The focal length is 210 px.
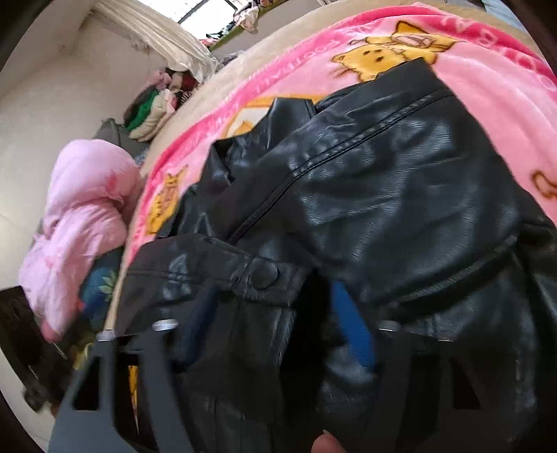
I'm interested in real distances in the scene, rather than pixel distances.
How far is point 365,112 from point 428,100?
53 mm

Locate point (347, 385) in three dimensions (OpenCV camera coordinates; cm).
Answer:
(4.1, 9.2, 9.5)

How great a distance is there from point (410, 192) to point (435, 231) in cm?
2.9

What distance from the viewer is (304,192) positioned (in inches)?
5.94

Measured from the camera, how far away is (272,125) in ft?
0.72

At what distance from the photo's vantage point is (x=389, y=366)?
51 mm

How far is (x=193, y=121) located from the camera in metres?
0.75

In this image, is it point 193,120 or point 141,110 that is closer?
point 193,120

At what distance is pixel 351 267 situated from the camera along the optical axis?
124 mm

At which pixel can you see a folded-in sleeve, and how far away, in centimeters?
(383, 181), 12.1 centimeters

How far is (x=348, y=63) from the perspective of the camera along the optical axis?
0.798 feet

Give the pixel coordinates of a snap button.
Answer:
(262, 275)

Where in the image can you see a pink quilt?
(84, 215)

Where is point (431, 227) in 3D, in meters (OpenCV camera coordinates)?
(0.085, -0.001, 0.096)

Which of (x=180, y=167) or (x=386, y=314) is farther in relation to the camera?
(x=180, y=167)

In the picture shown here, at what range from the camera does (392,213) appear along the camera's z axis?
114 mm

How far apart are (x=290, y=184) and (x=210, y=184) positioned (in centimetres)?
14.9

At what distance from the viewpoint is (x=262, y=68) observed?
477 mm

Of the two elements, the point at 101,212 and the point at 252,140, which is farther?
the point at 101,212

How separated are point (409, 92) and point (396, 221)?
0.10 meters
